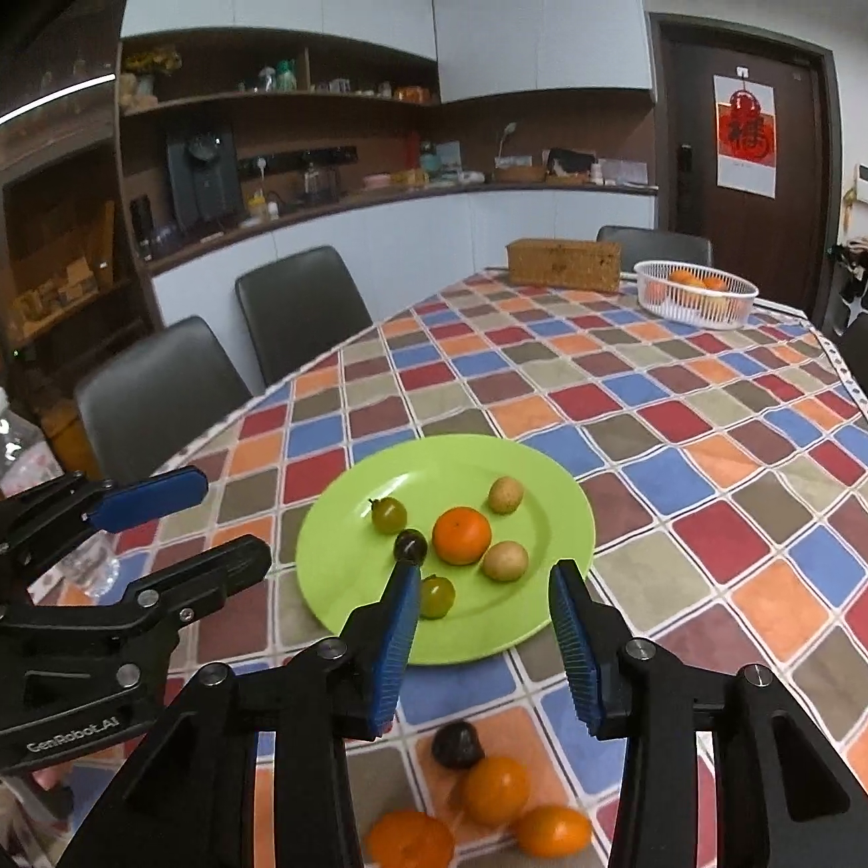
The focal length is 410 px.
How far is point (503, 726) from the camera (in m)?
0.194
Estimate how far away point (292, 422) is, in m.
0.469
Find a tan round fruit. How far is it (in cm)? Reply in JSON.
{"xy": [506, 559], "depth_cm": 25.7}
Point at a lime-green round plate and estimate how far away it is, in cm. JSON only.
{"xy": [436, 474], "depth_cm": 35.7}
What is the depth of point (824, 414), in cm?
41.2
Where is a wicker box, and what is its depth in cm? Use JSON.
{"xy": [536, 260], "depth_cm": 84.1}
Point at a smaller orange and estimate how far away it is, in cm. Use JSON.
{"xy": [462, 535], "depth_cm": 26.7}
